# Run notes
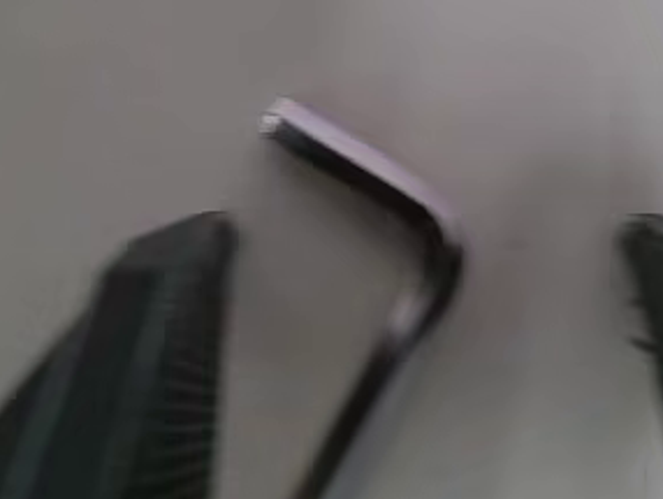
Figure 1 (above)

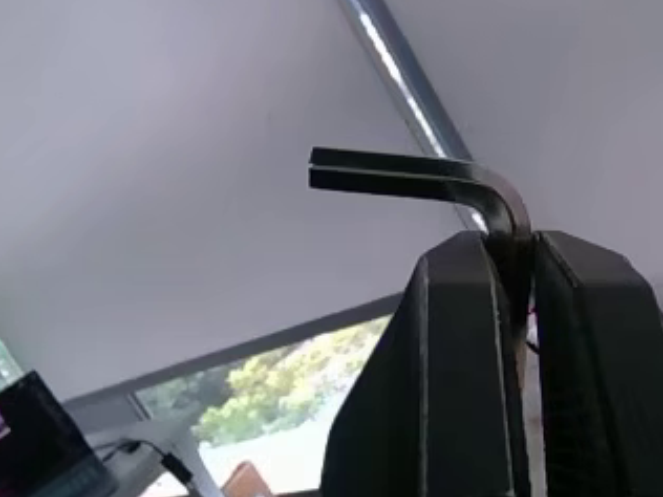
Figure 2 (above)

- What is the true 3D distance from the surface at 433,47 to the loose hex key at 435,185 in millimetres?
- 801 millimetres
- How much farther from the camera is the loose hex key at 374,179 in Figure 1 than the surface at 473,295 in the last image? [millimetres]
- 22 millimetres
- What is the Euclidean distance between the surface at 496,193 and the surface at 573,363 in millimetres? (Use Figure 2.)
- 31 millimetres
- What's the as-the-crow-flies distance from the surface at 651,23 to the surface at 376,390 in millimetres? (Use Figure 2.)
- 732 millimetres
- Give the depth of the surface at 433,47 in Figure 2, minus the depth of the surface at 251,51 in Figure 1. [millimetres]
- 768 millimetres
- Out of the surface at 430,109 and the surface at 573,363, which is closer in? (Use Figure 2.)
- the surface at 573,363
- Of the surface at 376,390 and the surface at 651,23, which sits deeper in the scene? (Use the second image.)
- the surface at 651,23
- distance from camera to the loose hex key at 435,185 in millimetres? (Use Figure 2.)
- 101 millimetres
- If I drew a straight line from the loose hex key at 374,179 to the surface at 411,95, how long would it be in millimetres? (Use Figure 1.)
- 10 millimetres
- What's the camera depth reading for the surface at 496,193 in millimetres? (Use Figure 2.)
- 99 millimetres
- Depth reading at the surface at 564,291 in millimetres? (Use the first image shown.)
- 103 millimetres
